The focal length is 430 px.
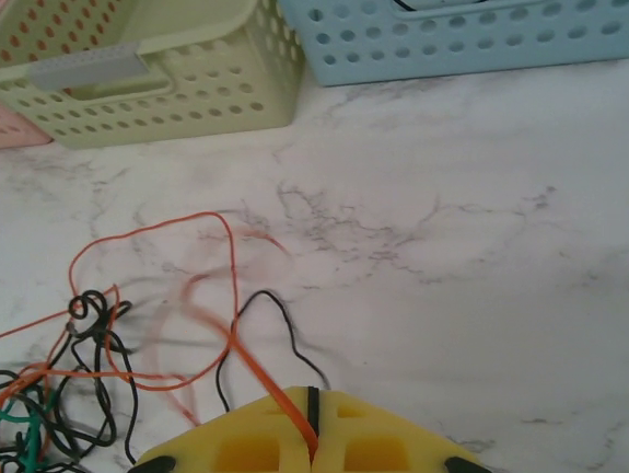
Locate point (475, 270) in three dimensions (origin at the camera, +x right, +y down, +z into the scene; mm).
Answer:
(75, 16, 203)

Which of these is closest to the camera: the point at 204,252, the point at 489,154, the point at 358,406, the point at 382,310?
the point at 358,406

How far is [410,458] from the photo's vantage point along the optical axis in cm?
6.5

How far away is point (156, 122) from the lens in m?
0.291

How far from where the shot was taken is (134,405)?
218 mm

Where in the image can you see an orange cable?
(253,367)

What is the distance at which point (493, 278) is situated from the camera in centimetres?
19.8

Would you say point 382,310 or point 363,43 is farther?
point 363,43

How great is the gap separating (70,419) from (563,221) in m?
0.269

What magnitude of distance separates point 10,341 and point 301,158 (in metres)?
0.214

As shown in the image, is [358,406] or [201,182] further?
[201,182]

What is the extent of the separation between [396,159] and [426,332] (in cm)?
10.2

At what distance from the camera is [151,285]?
0.253 metres

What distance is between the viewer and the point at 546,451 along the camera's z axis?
0.527 feet

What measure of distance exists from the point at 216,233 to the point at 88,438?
12.6 cm

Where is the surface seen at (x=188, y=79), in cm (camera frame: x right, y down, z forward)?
(-7.2, -9.0, 24.7)

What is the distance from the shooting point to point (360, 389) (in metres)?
0.191

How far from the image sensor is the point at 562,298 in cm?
18.6
